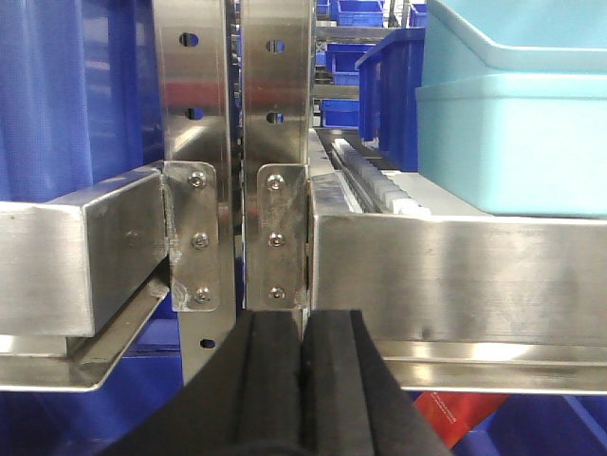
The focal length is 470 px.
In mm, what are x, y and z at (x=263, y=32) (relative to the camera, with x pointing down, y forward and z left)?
(-117, 315, 21)

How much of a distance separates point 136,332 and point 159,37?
0.641ft

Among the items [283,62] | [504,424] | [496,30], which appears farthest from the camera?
[504,424]

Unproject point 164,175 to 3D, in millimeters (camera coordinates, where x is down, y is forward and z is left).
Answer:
(-23, 348, 97)

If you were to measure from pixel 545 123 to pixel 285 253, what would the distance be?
213 mm

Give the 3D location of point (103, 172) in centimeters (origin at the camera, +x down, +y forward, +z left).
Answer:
(-2.2, 30.5, 12.4)

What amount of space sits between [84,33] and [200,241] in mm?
166

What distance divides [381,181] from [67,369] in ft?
1.167

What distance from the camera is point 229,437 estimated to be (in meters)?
0.067

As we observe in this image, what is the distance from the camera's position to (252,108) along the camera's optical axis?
1.101ft

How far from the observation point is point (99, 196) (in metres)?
0.254

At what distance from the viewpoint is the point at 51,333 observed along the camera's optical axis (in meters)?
0.243

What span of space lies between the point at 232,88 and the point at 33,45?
129 millimetres

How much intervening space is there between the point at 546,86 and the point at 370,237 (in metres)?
0.190

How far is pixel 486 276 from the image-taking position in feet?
0.799

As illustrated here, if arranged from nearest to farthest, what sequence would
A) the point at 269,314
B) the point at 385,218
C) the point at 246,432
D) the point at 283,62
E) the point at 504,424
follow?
the point at 246,432 → the point at 269,314 → the point at 385,218 → the point at 283,62 → the point at 504,424

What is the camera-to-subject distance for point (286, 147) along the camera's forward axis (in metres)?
0.347

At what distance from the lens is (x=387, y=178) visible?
1.749ft

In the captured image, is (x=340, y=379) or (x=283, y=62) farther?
(x=283, y=62)

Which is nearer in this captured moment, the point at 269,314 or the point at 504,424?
the point at 269,314

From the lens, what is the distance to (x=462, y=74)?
0.393 metres

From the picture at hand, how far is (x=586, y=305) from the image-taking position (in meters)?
0.247

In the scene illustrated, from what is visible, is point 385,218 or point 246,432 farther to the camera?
point 385,218
